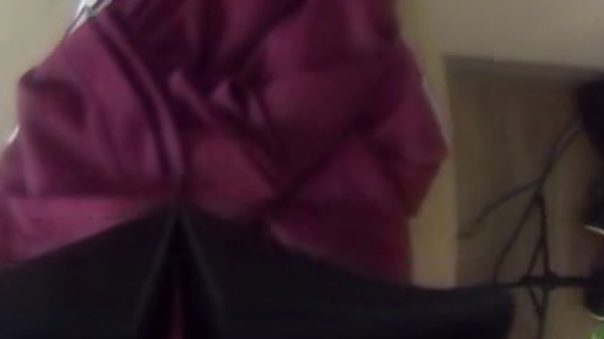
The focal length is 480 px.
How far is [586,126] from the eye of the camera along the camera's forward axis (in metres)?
1.261

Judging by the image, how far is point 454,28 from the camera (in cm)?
93.8

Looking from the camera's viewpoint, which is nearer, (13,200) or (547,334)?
(13,200)

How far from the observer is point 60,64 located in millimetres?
171

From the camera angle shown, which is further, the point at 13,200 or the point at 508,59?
the point at 508,59

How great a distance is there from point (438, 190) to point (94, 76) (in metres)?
0.168

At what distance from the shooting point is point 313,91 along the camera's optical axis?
0.180 metres

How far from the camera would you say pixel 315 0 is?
193 mm

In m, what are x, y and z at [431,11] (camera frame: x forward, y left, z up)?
(0.248, -0.075, 0.083)

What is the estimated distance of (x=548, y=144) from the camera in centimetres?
122.8

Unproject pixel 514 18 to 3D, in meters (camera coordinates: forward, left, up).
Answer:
(0.883, -0.450, 0.281)

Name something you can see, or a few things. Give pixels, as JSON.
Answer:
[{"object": "shirt", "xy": [264, 38]}]

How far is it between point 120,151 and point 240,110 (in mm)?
47

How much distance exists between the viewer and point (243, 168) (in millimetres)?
168

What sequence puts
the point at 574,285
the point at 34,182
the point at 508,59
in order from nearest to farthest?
the point at 34,182 < the point at 574,285 < the point at 508,59

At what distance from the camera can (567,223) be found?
120.9cm

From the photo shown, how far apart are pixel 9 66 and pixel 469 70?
1.145 m

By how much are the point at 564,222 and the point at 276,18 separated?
1.289 meters
